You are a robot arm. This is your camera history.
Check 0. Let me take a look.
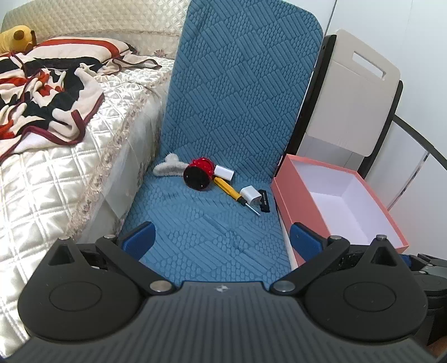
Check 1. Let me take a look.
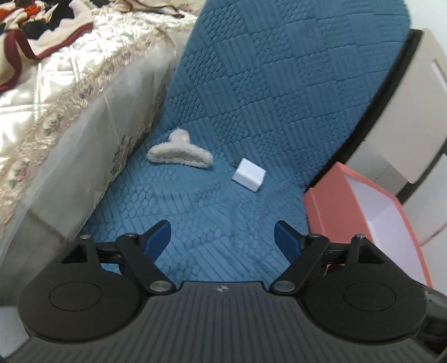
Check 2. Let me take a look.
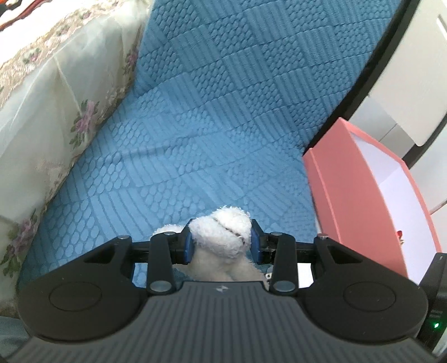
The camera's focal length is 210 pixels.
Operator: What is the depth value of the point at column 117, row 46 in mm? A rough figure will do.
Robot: roughly 211 millimeters
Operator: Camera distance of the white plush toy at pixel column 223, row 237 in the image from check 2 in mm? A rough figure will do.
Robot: roughly 122 millimeters
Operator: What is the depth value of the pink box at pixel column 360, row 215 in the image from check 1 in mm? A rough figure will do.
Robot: roughly 287 millimeters
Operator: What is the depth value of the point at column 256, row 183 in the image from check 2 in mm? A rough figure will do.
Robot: roughly 326 millimeters
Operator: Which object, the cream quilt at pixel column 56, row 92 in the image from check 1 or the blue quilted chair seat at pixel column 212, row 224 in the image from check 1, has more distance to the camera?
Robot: the blue quilted chair seat
